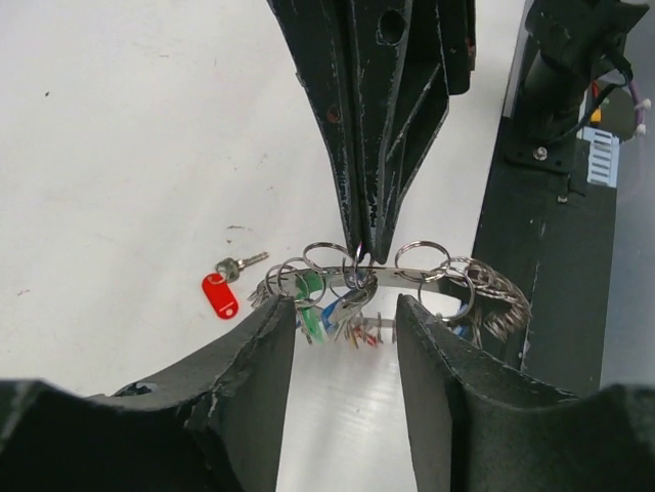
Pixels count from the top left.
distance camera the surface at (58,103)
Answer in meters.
0.540
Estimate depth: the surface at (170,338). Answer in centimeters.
41.2
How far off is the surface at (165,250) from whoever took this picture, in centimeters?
44.9
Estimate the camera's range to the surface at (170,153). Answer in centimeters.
49.7
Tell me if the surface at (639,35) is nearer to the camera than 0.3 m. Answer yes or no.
No
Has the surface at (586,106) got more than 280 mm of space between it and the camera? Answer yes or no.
Yes
